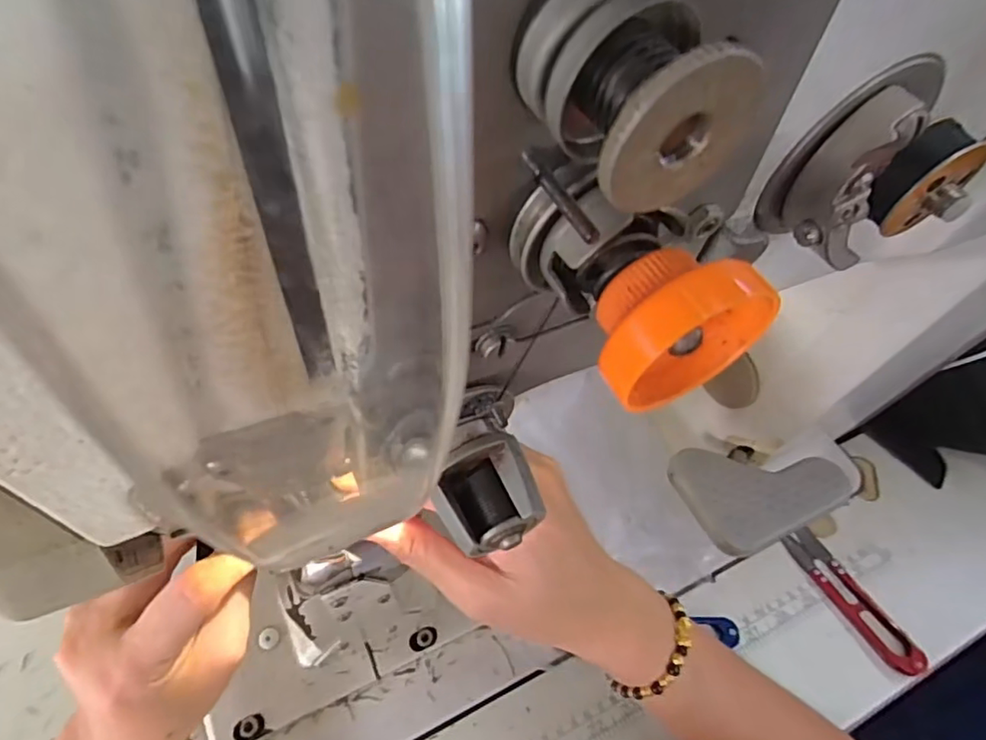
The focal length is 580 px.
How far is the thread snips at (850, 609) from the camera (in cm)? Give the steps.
Edges: (788, 534), (920, 675)
Actual span ~ 13.4 cm
Span in the image = sqrt((920 - 788)**2 + (675 - 534)**2) = 193 px
Distance = focal length * actual span / span in the image = 580 * 13.4 / 193 = 40.3 cm
